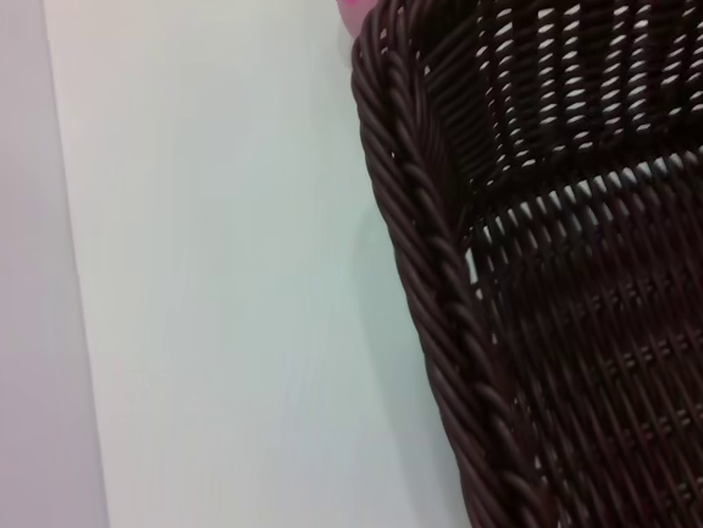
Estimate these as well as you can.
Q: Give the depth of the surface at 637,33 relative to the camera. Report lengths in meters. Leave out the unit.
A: 0.308
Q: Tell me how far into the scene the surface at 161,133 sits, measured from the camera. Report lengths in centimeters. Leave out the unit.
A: 44.8
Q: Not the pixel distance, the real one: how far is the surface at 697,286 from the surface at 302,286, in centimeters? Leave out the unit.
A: 18.9
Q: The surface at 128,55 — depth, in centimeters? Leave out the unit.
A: 48.0
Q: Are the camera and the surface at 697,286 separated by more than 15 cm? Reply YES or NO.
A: YES
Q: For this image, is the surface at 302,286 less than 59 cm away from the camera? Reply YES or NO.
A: YES
